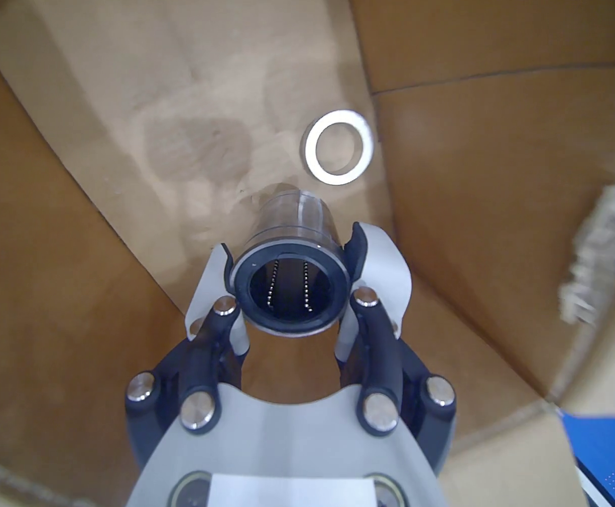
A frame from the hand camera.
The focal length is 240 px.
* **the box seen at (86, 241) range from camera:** 5.8 in
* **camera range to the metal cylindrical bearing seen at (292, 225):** 4.0 in
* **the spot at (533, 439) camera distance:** 4.5 in
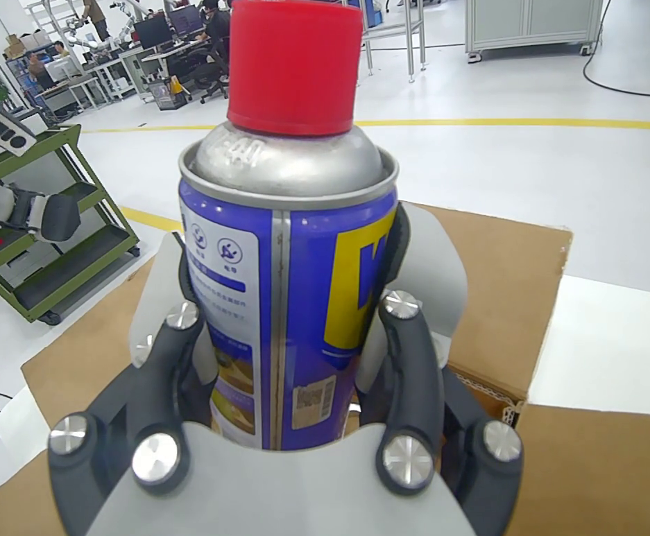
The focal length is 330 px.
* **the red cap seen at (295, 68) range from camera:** 2.7 in
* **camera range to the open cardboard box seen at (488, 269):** 10.2 in
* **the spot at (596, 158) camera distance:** 62.4 in
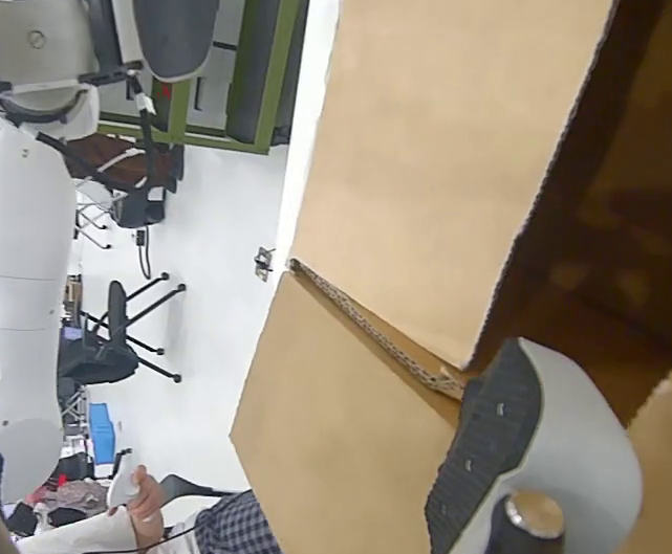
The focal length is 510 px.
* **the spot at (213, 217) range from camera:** 96.7 in
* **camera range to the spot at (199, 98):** 71.0 in
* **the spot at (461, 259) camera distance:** 7.1 in
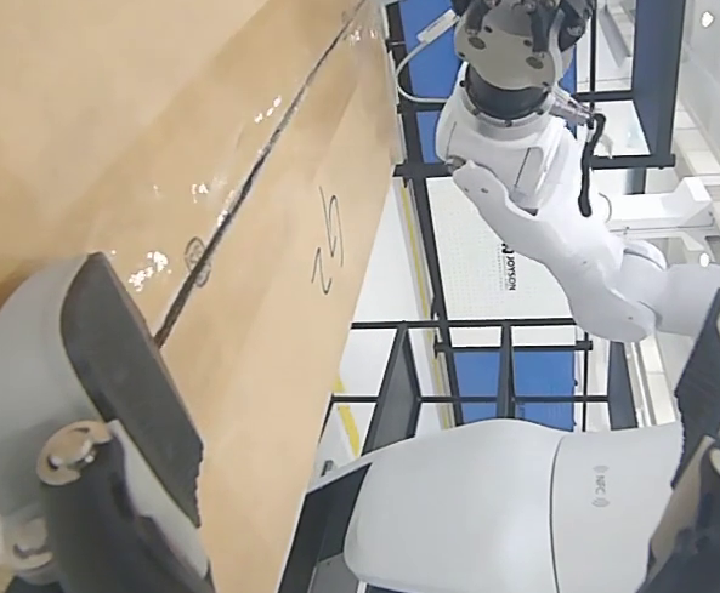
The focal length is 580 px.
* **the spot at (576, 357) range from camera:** 149.0 in
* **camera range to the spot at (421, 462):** 22.2 in
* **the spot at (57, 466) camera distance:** 3.0 in
